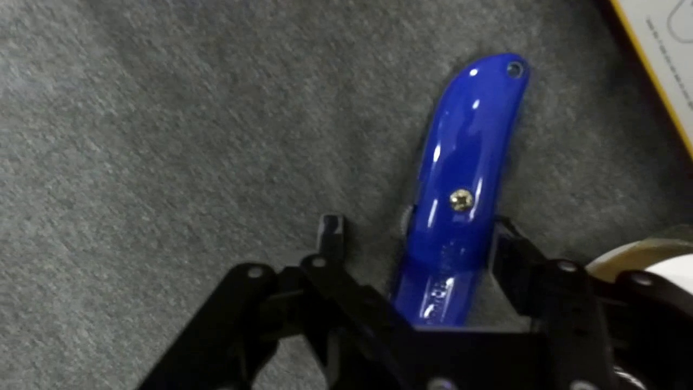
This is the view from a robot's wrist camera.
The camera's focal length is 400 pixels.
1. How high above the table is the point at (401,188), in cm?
around 0.0 centimeters
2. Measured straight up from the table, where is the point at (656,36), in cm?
around 3.6 centimeters
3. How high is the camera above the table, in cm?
around 16.2 centimeters
